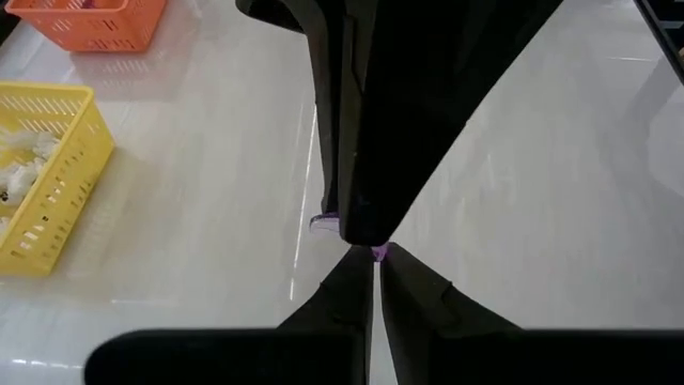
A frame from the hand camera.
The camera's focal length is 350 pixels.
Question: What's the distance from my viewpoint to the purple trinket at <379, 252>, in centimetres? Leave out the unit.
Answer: 9.6

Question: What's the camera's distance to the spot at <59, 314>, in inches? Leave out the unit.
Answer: 9.6

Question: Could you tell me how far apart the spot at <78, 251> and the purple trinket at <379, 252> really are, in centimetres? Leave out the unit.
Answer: 27.6

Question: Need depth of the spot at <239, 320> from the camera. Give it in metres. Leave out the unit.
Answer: 0.241

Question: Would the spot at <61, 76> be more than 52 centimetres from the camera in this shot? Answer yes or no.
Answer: No.

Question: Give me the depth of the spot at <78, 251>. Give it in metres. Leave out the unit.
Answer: 0.266

